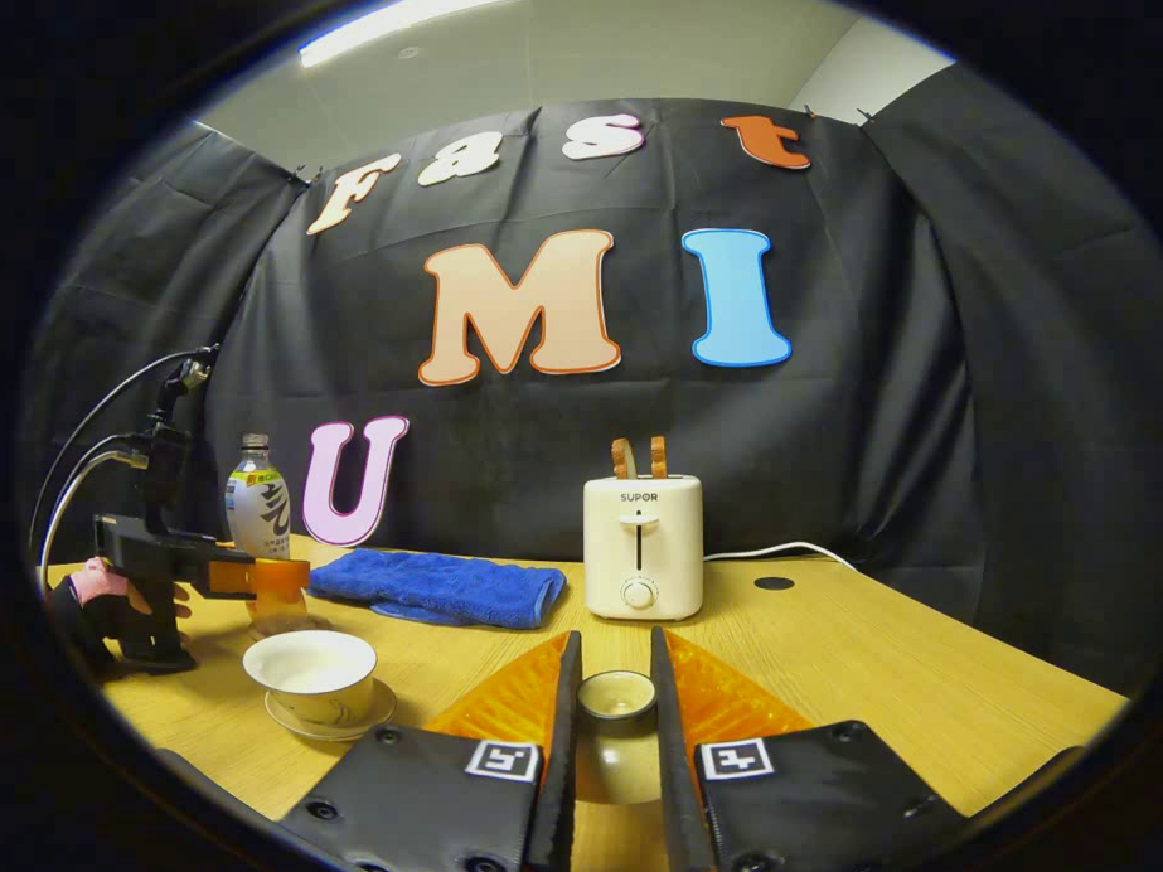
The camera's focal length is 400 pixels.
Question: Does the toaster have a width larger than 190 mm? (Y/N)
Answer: N

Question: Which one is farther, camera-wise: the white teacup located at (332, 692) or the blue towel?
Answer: The blue towel

